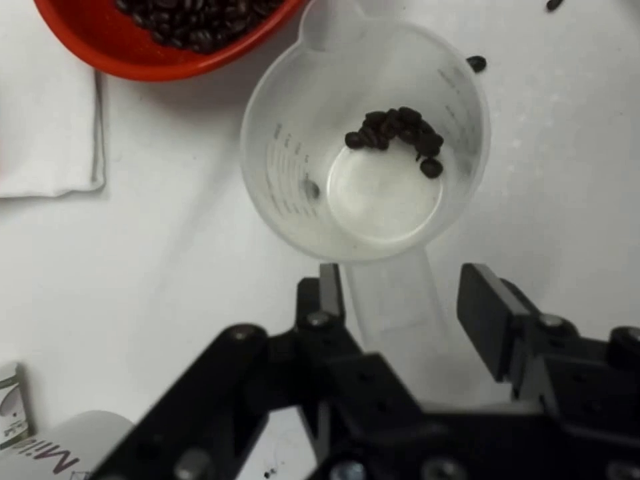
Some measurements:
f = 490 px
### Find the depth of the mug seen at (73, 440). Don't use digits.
Twenty-four centimetres

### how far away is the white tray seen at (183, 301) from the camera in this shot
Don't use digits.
Twenty-seven centimetres

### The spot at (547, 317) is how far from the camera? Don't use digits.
Thirteen centimetres

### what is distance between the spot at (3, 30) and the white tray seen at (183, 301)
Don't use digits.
Nineteen centimetres

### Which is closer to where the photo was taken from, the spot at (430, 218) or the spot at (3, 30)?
The spot at (430, 218)

